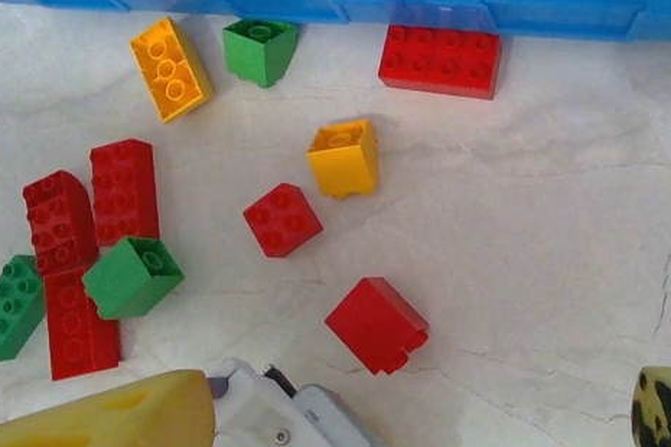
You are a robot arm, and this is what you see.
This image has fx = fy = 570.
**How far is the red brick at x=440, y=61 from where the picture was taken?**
12.2in

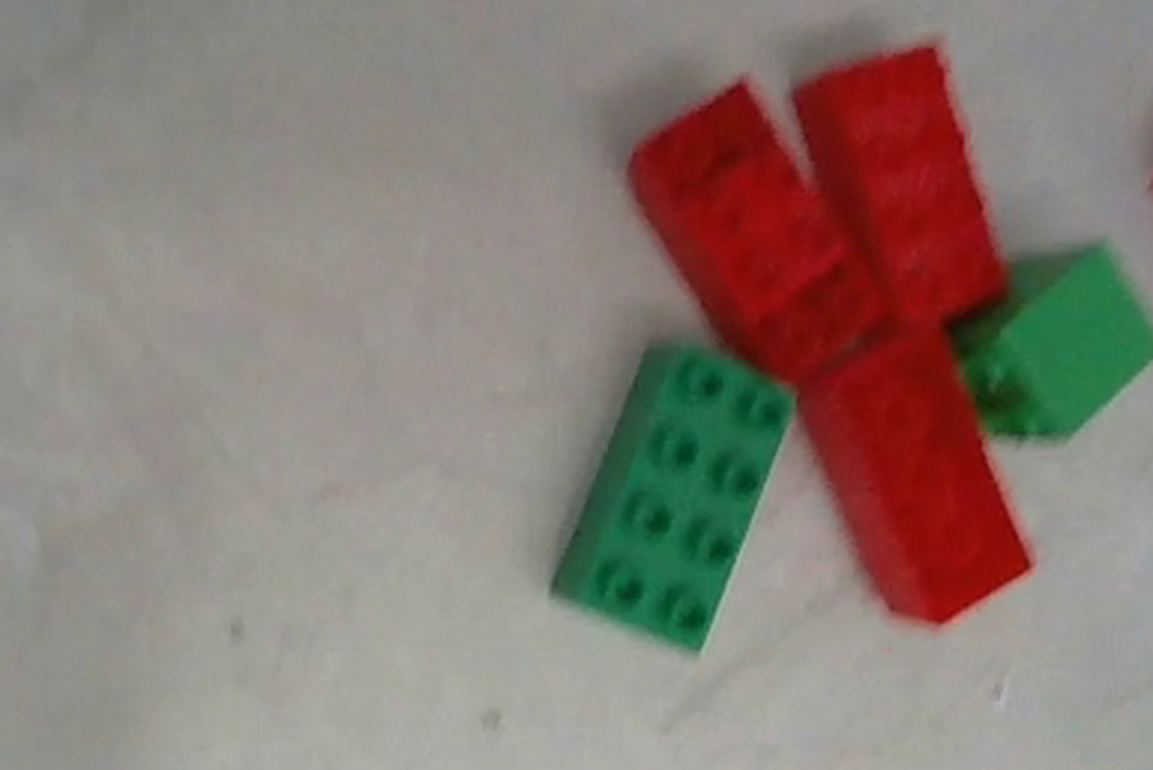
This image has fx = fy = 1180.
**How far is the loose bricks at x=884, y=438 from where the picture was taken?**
10.7in

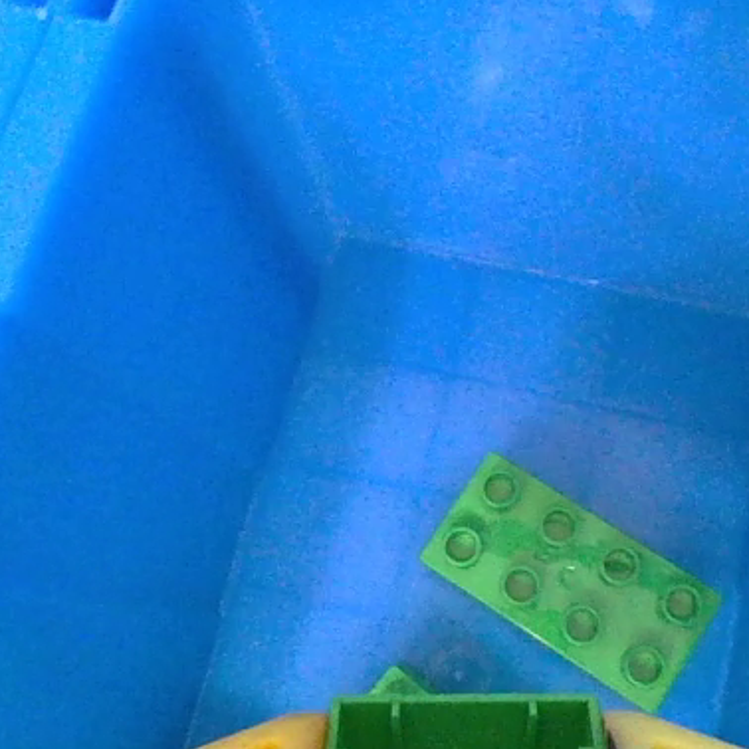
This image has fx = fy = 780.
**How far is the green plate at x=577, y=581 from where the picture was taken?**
7.0in

